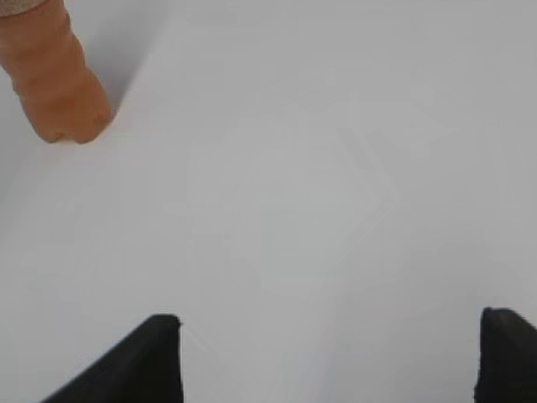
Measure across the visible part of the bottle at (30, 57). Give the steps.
Physical span ≈ 5.1 cm
Edge pixels: (7, 71), (72, 33)
Span in pixels = √((72 - 7)² + (71 - 33)²) = 75 px
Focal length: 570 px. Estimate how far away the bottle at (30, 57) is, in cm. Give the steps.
Distance = focal length × physical span / span in pixels = 570 × 5.1 / 75 = 38.8 cm
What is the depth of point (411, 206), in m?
0.418
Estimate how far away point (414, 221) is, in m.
0.410
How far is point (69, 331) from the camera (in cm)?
35.6
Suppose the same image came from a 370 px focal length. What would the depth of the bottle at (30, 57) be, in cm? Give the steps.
Distance = focal length × physical span / span in pixels = 370 × 5.1 / 75 = 25.2 cm
